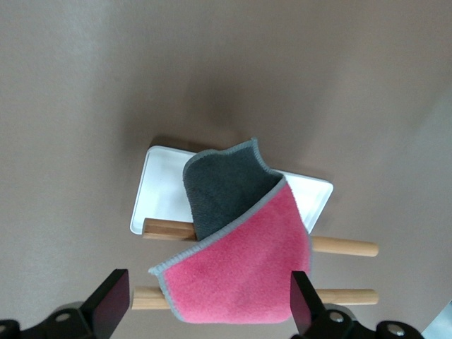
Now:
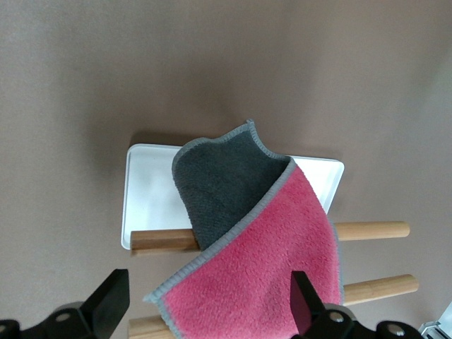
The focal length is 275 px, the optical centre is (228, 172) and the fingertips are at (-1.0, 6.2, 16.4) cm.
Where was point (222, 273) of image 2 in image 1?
[211, 260]
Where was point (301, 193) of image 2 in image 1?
[286, 206]
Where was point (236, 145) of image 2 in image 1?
[239, 158]
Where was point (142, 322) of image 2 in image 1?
[145, 289]
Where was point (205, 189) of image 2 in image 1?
[207, 193]
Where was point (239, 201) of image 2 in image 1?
[233, 206]
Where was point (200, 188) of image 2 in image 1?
[204, 192]
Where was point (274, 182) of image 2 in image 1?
[265, 194]
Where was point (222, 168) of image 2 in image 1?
[224, 177]
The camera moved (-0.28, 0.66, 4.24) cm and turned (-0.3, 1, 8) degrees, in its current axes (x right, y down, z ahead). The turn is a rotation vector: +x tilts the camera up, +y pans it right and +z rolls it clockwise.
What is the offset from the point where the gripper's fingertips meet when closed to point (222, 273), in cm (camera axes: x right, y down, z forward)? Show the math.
In image 1: (211, 260)
Lens distortion: small
Without the rotation = (211, 260) rotated by (0.3, -1, -8) degrees = (219, 260)
Parallax in y = 260 - 273 = -13 px
Pixels from centre = 260 - 172 = 88 px
Depth = (focal length * move down - pixels from centre * move ahead) / parallax = (275 * 0.66 - 88 * 4.24) / (-13) = (181.5 - 373.12) / (-13) = -191.62 / (-13) = 14.7 cm
Right of the camera = (x - centre x) * depth / focal length = (222 - 228) * 14.7 / 275 = -0.3 cm
Down from the camera = (y - centre y) * depth / focal length = (273 - 172) * 14.7 / 275 = 5.4 cm
Offset = (right, down, depth) - fingertips = (-0.3, 5.4, 14.7) - (-1.0, 6.2, 16.4) = (0.7, -0.8, -1.7) cm
Would the fingertips close on that exact spot? yes
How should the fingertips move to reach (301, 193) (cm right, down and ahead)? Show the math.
In image 1: (286, 206)
Lens distortion: small
Without the rotation = (286, 206) rotated by (0.3, -1, -8) degrees = (285, 196)
Parallax in x = 285 - 301 = -16 px
Pixels from centre = 285 - 228 = 57 px
Depth = (focal length * move right - pixels from centre * move ahead) / parallax = (275 * (-0.28) - 57 * 4.24) / (-16) = (-77 - 241.68) / (-16) = -318.68 / (-16) = 19.9 cm
Right of the camera = (x - centre x) * depth / focal length = (301 - 228) * 19.9 / 275 = 5.3 cm
Down from the camera = (y - centre y) * depth / focal length = (193 - 172) * 19.9 / 275 = 1.5 cm
Offset = (right, down, depth) - fingertips = (5.3, 1.5, 19.9) - (-1.0, 6.2, 16.4) = (6.3, -4.7, 3.5) cm
Would the fingertips close on that exact spot? no
